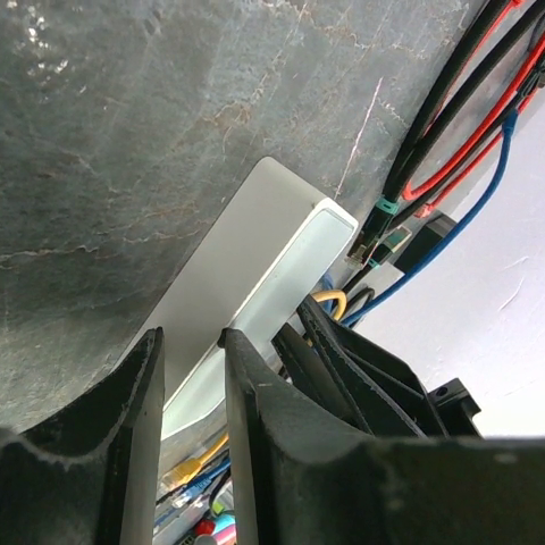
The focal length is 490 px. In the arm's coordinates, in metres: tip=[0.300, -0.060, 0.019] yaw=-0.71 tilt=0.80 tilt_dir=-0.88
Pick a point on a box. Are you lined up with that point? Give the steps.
Box: pixel (268, 244)
Going straight down, the gripper lands at: (192, 333)
Offset right in the image ~ 0.029 m
Offset up in the image ~ 0.022 m
Image right, in the arm's axes = (cos(yaw), sin(yaw)) = (cos(-0.71), sin(-0.71)) = (0.758, -0.652)
Image up, in the arm's axes = (-sin(yaw), cos(yaw)) = (0.652, 0.758)
Move = offset right * image right + offset up * image up = 0.029 * (0.758, -0.652) + 0.022 * (0.652, 0.758) = (0.036, -0.002) m
New position = tip + move = (0.300, -0.060) + (0.036, -0.002) = (0.336, -0.062) m
Length of the move = sqrt(0.036**2 + (-0.002)**2) = 0.036 m
Lined up (within 0.02 m)? 0.036 >= 0.02, so no
